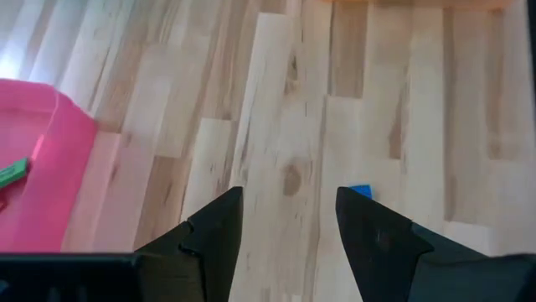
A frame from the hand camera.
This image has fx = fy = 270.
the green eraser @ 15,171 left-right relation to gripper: Left.
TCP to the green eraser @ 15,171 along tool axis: 16.6 cm.
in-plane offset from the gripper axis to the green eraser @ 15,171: Left by 28.3 cm / down by 6.1 cm.
